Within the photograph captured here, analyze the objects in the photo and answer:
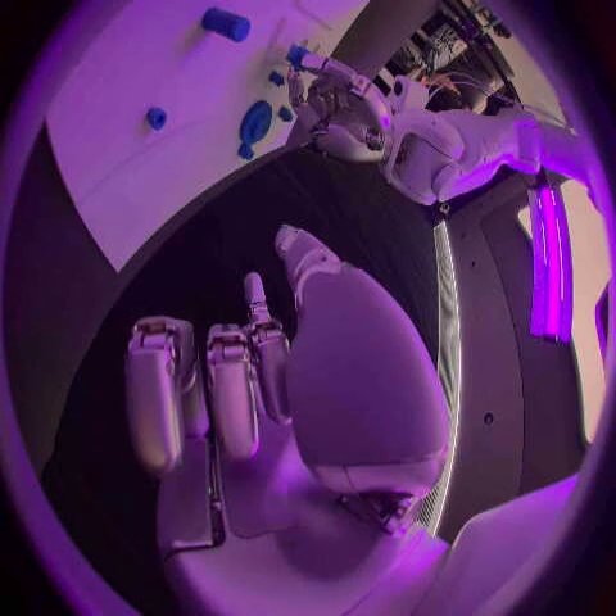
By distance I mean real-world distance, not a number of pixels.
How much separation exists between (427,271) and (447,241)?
76.4 cm

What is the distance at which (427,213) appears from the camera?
82.71 inches

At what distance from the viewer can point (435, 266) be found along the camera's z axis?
5.821ft

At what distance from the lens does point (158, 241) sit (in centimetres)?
19.6

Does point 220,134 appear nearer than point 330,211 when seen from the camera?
Yes

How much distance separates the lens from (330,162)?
3.624 ft

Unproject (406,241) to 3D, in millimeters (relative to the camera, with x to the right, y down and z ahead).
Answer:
(984, -508, 1444)

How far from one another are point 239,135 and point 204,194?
93 mm

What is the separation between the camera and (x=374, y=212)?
1250mm

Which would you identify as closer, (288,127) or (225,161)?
(225,161)

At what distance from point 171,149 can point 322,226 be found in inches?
34.21

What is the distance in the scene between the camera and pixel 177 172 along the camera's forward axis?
0.480 feet

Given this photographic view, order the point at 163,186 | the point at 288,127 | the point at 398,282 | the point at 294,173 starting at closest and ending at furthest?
the point at 163,186 → the point at 288,127 → the point at 294,173 → the point at 398,282

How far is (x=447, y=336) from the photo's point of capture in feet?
4.299

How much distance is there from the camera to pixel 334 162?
1.126 m

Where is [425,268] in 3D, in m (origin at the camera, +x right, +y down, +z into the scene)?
(1.300, -0.335, 1.560)

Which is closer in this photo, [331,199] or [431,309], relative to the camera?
[331,199]

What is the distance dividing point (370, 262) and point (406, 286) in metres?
0.445

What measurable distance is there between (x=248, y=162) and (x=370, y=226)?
3.621ft

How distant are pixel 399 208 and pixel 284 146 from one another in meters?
1.701

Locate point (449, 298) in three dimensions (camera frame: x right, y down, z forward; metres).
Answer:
(1.571, -0.083, 1.466)

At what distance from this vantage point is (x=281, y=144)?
326 millimetres

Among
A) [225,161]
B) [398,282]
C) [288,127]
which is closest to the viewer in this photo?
[225,161]
